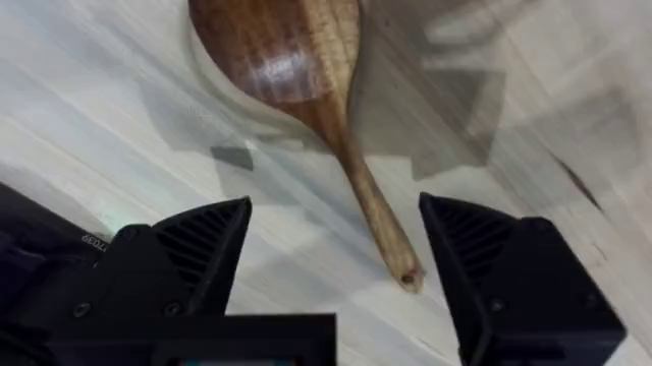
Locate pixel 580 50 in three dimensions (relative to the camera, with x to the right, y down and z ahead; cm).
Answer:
(11.2, -5.8, 16.7)

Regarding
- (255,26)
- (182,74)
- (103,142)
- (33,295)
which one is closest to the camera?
(255,26)

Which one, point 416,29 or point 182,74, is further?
point 182,74

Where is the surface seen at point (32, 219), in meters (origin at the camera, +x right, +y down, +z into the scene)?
(-0.210, 0.029, 0.261)

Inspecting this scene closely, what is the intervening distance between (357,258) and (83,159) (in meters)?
0.189

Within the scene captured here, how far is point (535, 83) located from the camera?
0.586ft

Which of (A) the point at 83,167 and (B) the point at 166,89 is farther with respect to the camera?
(A) the point at 83,167

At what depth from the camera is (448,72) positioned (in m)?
0.178

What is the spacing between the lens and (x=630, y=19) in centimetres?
15.8

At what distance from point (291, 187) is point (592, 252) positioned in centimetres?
20.0

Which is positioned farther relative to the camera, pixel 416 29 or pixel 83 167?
pixel 83 167

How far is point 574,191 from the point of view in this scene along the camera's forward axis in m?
0.215

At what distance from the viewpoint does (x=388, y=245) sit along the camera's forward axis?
24.3 cm

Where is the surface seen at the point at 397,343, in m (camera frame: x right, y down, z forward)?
(0.060, 0.149, 0.333)

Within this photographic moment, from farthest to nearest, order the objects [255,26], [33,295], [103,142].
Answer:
1. [33,295]
2. [103,142]
3. [255,26]

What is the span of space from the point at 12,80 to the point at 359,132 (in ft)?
0.615

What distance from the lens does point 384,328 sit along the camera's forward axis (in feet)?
1.054

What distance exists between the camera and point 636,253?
24.1cm

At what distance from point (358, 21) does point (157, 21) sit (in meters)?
0.094

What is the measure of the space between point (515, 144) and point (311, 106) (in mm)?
111

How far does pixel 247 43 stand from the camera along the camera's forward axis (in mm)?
166

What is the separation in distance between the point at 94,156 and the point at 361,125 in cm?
16.4

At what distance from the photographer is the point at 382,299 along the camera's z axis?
11.62 inches
